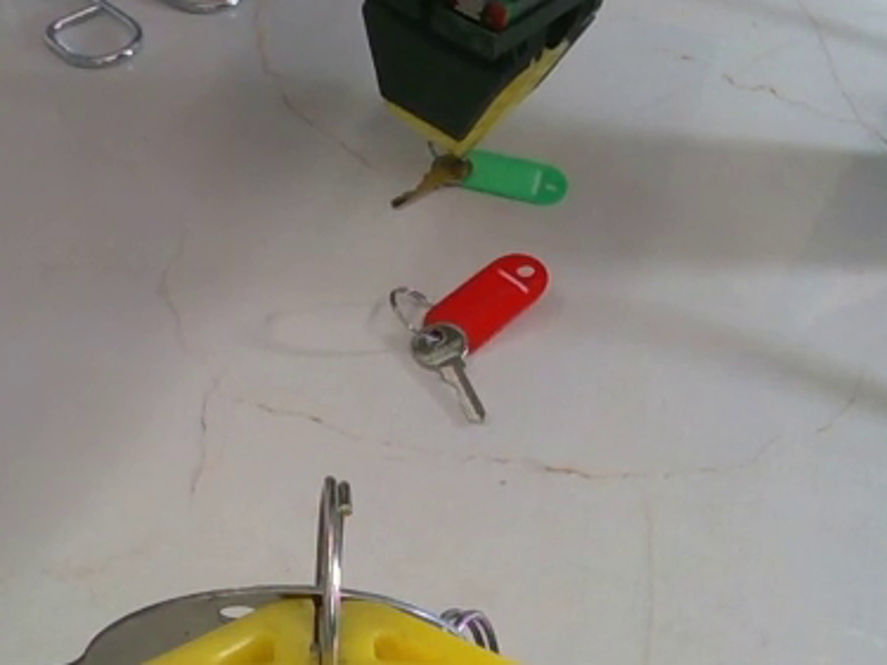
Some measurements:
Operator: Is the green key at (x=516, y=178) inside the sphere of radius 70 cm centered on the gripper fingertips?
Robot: yes
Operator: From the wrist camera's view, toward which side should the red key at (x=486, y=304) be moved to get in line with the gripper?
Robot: left
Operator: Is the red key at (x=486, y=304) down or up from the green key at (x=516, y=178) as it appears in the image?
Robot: down
